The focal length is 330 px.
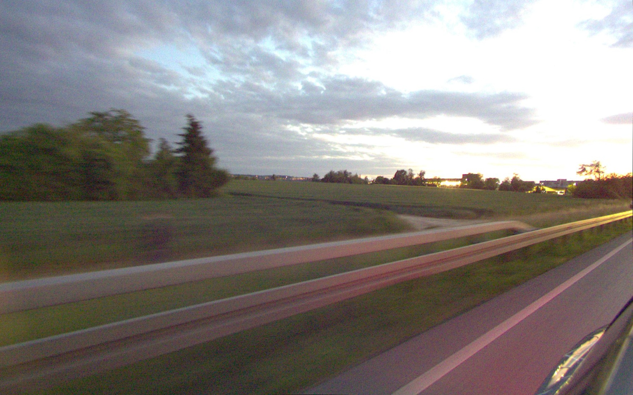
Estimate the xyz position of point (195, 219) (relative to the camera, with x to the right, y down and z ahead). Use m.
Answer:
(-5.55, 1.19, 15.49)

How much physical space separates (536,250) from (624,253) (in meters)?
2.67

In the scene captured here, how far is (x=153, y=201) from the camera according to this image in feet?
93.4

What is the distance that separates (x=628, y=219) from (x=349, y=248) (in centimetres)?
1804

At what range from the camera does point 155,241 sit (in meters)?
8.33

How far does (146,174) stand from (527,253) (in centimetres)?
3353

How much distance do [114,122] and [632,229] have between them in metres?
52.7

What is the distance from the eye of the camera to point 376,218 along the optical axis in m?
18.6

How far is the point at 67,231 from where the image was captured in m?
10.8

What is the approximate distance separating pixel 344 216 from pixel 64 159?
81.5 ft

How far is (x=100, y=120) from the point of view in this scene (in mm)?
45726

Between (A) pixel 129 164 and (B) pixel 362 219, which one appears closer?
(B) pixel 362 219

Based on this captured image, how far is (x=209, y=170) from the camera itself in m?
36.8

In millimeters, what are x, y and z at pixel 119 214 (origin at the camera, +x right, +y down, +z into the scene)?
(-10330, 1074, 17534)

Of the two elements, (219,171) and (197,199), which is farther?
(219,171)

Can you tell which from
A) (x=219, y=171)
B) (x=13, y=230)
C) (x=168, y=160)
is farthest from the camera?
(x=219, y=171)

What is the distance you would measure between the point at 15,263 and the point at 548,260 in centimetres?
1331

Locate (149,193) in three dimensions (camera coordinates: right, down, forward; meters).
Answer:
(-16.38, -0.05, 32.91)

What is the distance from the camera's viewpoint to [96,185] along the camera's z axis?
2951 centimetres

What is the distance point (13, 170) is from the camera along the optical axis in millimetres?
25681

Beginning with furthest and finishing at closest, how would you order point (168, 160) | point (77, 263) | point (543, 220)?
1. point (168, 160)
2. point (543, 220)
3. point (77, 263)

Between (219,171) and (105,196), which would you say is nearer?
(105,196)

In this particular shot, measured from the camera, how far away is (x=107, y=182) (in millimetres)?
30091
